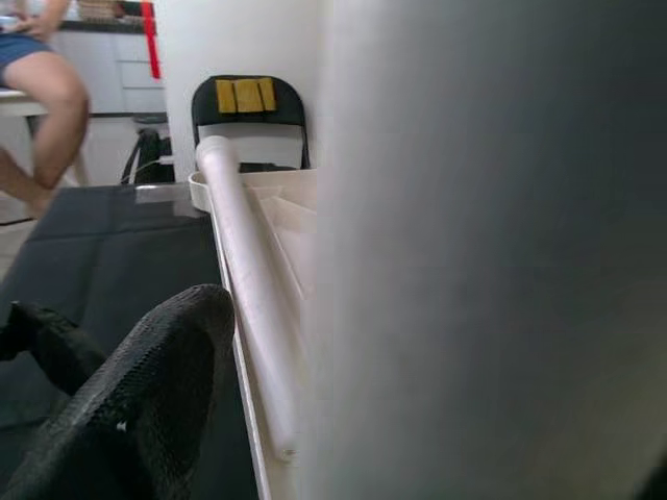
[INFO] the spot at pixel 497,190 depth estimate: 62 mm
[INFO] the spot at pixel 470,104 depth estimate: 64 mm
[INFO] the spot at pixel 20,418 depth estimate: 249 mm
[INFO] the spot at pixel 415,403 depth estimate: 64 mm
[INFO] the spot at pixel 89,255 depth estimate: 403 mm
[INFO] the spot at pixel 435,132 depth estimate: 69 mm
